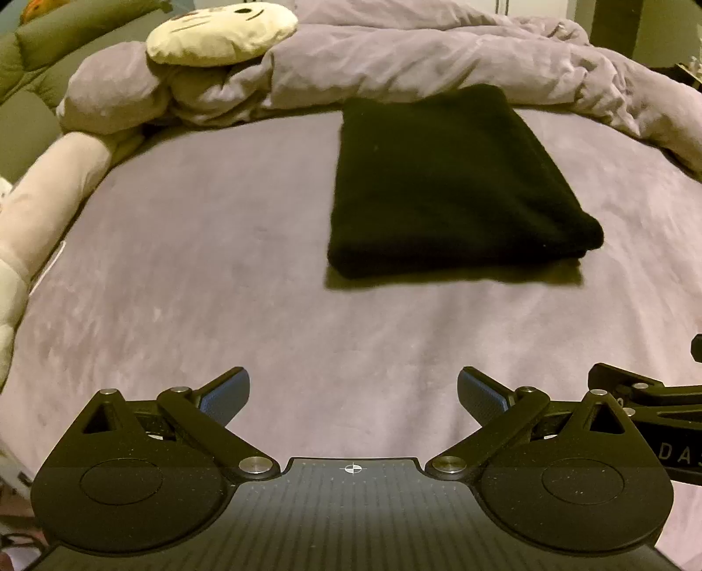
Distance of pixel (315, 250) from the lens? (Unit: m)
0.330
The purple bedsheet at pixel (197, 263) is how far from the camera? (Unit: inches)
13.2
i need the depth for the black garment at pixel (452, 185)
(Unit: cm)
27.7
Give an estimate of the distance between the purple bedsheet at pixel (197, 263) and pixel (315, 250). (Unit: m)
0.135
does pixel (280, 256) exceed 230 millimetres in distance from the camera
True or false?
True
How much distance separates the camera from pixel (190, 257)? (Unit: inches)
13.5
